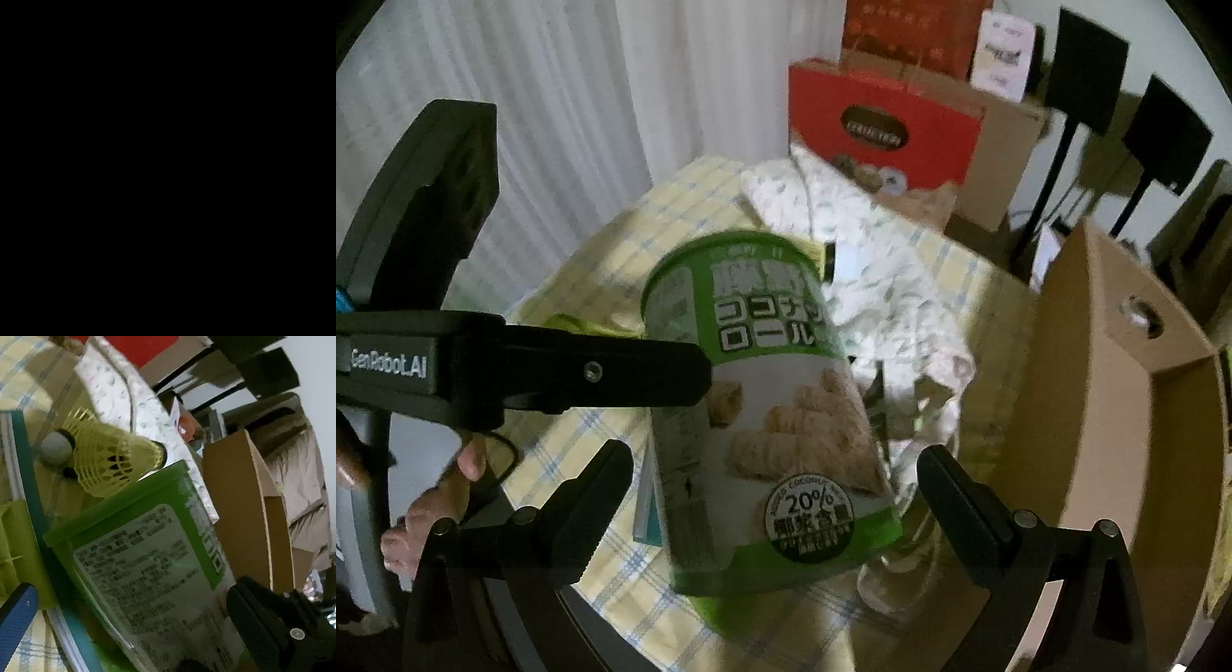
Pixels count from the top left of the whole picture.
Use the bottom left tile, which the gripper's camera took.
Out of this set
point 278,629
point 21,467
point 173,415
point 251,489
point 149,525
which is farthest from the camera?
point 173,415

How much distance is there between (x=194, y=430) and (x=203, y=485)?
57.6cm

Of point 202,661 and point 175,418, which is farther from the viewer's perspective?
point 175,418

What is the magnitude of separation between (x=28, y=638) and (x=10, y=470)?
11.3 centimetres

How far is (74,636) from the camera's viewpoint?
0.12 m

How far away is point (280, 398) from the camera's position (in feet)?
3.10

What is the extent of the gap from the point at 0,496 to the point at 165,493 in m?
0.11

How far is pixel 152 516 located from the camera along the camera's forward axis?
0.322 feet

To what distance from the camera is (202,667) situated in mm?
99

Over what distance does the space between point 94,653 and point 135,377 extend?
0.731 feet

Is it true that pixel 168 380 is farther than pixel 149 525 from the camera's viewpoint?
Yes

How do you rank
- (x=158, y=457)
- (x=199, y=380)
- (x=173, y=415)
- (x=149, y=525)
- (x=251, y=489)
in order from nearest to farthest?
(x=149, y=525)
(x=158, y=457)
(x=251, y=489)
(x=173, y=415)
(x=199, y=380)

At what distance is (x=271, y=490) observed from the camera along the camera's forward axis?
0.47 meters

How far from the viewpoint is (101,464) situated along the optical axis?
0.15 meters

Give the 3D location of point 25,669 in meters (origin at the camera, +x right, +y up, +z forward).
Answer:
(-0.083, -0.102, 0.090)

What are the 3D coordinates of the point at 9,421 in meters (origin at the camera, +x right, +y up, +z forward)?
(-0.116, 0.066, 0.132)

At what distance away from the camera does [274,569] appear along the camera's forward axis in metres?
0.43

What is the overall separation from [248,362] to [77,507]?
88.2 centimetres

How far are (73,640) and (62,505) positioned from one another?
0.10 m

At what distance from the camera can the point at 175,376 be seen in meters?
0.74

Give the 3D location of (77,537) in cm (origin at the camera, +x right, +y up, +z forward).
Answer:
(-4.0, -1.5, 9.4)

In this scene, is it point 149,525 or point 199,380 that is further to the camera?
point 199,380

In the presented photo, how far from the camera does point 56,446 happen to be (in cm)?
14.6
